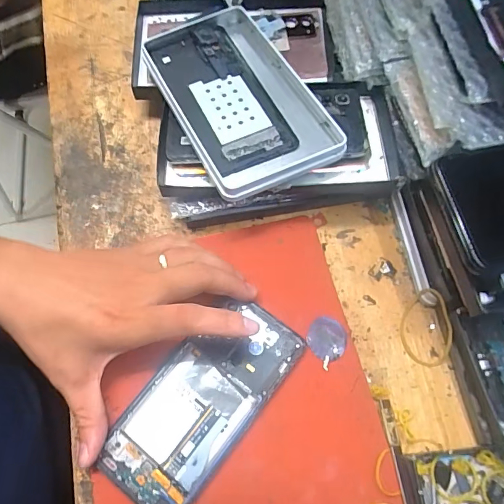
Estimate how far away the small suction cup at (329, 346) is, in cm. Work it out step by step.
Opposite edges: (313, 320), (340, 357)
Real size: about 3.4 cm
Size in pixels = sqrt((340 - 313)^2 + (357 - 320)^2) = 46 px
Focal length: about 400 px
Distance = focal length * real size / size in pixels = 400 * 3.4 / 46 = 29.6 cm
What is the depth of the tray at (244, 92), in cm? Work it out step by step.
Opposite edges: (198, 17), (291, 184)
Real size: about 15.4 cm
Size in pixels = sqrt((291 - 198)^2 + (184 - 17)^2) = 191 px
Distance = focal length * real size / size in pixels = 400 * 15.4 / 191 = 32.3 cm
